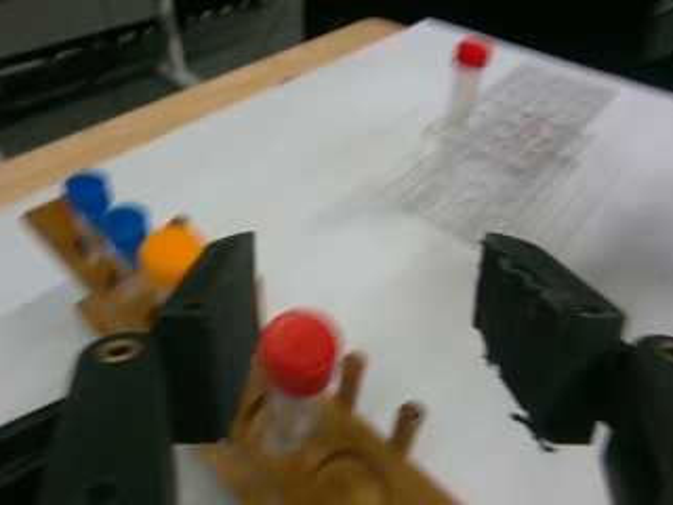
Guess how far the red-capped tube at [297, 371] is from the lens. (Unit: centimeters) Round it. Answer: 11 centimeters
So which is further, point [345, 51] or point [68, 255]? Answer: point [345, 51]
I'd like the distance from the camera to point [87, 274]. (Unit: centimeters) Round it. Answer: 19 centimeters
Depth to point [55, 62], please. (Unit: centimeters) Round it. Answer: 191 centimeters
